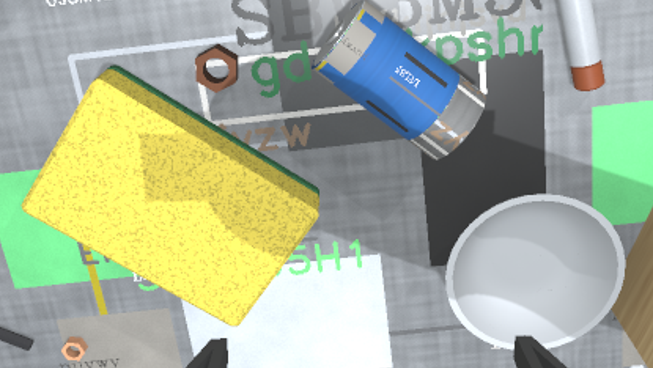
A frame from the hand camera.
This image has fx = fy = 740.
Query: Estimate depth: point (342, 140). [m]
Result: 0.314 m
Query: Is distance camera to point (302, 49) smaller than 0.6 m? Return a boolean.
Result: True
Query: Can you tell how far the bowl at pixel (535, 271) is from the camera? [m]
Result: 0.333 m
